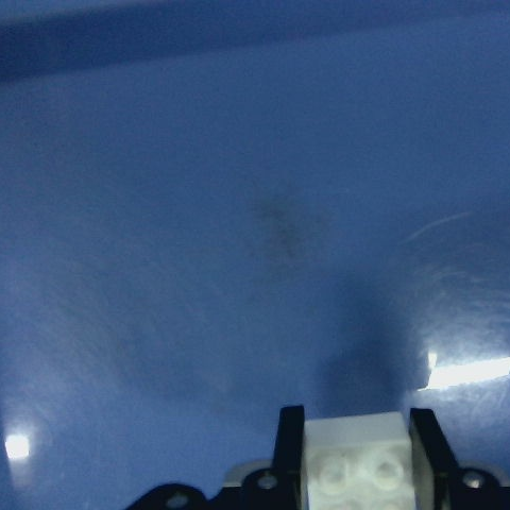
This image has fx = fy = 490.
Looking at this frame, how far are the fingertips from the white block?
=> 16 mm
